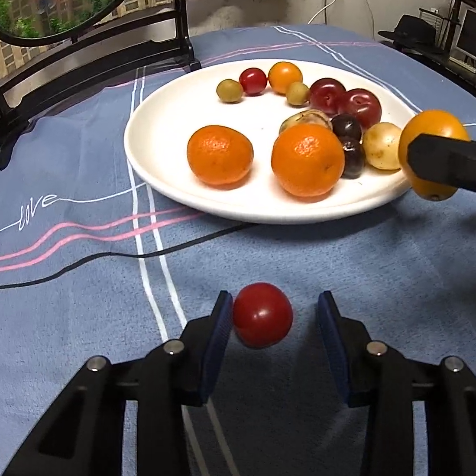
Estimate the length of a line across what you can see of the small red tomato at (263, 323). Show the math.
True span ≈ 3.2 cm
Endpoints: (253, 283), (270, 346)
Apparent span = √((270 − 253)² + (346 − 283)²) = 65 px
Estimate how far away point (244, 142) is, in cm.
16.2
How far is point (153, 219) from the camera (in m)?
0.167
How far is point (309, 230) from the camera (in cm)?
16.5
